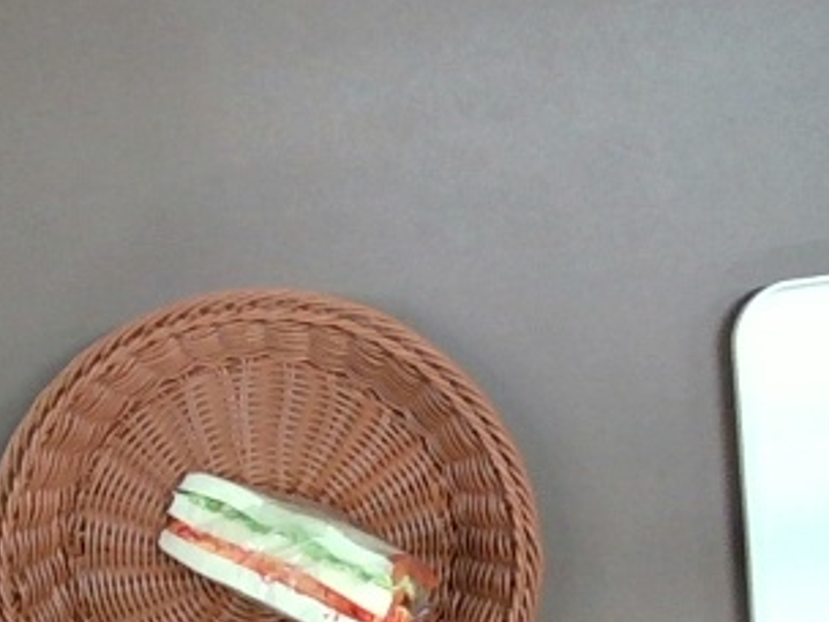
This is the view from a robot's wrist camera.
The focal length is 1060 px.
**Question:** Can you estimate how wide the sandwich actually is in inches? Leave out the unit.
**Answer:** 2.0

